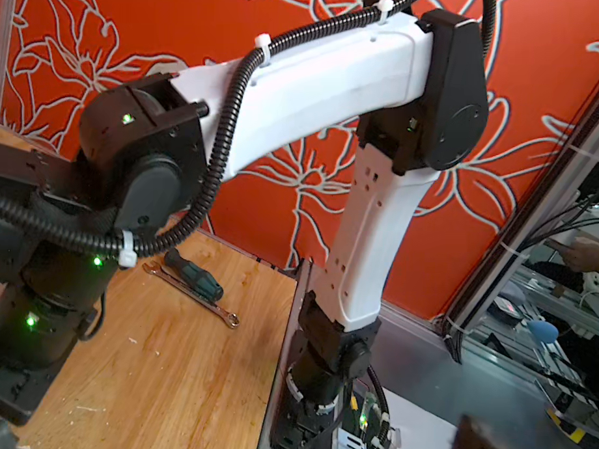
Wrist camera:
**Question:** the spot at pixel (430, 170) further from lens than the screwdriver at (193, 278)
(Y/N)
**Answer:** N

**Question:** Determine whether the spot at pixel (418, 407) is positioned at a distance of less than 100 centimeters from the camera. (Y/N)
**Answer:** Y

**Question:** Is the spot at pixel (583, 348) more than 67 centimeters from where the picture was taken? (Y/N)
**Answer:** Y

